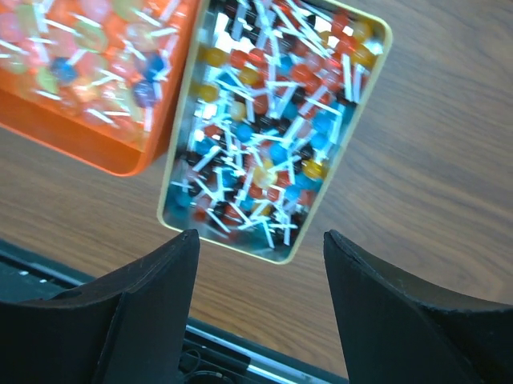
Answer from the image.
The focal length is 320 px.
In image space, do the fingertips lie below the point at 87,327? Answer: no
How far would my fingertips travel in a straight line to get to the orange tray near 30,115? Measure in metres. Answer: 0.227 m
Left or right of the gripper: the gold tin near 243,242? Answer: left
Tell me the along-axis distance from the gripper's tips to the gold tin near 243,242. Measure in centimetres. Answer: 7.0 cm
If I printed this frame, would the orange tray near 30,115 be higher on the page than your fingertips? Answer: yes
